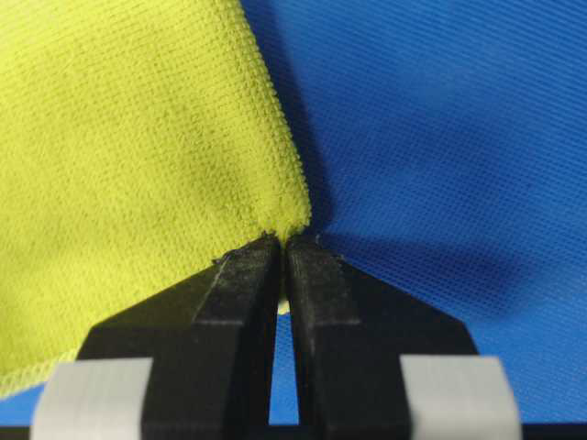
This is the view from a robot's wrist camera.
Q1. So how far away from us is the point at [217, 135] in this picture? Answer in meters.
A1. 0.163

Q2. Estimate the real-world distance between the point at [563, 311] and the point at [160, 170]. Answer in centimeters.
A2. 11.1

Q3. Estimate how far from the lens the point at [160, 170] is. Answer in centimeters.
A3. 16.4

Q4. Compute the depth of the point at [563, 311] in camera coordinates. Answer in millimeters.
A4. 150

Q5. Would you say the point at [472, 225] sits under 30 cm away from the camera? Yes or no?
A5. yes

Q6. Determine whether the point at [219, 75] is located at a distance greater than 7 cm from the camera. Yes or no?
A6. yes

